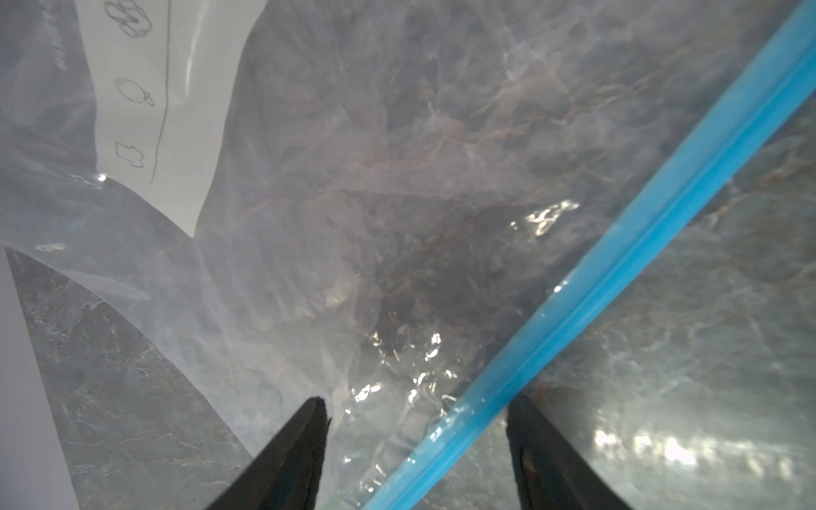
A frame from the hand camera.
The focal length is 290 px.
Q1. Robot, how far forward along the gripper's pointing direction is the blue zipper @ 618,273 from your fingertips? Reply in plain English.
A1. Depth-wise, along the approach, the blue zipper @ 618,273 lies in front of the fingers by 0.6cm.

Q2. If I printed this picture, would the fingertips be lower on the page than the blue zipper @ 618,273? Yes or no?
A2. Yes.

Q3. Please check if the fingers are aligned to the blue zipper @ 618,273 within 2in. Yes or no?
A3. No.

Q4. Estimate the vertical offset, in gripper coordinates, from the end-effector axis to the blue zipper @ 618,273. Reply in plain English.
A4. For the arm to point straight at the blue zipper @ 618,273, its up/down shift in the tool frame is 4.7cm up.

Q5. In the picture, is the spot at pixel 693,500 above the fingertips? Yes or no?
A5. No.

